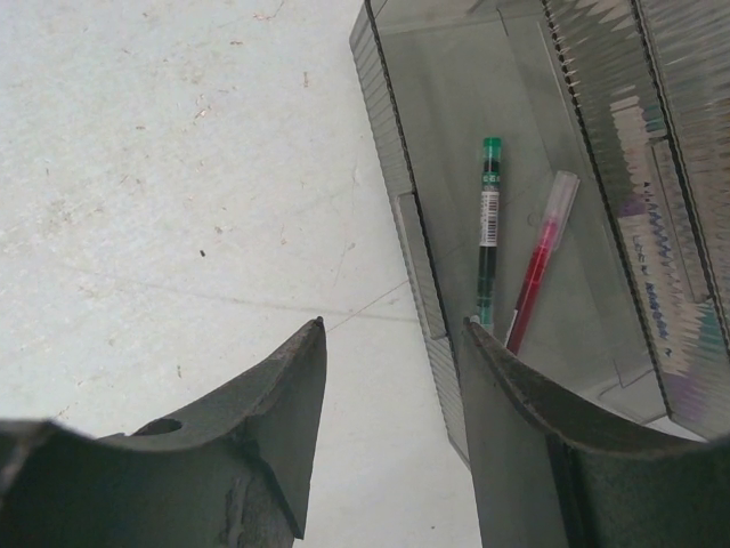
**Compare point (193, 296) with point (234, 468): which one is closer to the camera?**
point (234, 468)

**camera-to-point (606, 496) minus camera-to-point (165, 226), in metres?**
-0.204

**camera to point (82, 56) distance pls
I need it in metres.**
0.237

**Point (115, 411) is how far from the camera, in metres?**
0.258

